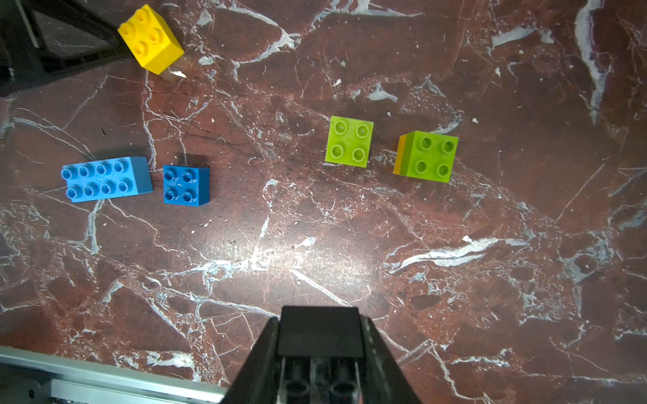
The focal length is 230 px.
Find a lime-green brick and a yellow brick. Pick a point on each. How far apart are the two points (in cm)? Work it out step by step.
Lime-green brick: at (351, 132), depth ≈ 16.9 cm
Yellow brick: at (147, 34), depth ≈ 18.3 cm
Difference across the image ≈ 18.1 cm
Depth difference = 18.3 - 16.9 = 1.4 cm
Total distance = √(difference across the image² + depth difference²) = √(18.1² + 1.4²) = 18.2 cm
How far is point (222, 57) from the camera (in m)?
0.201
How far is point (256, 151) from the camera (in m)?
0.212
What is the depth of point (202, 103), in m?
0.208
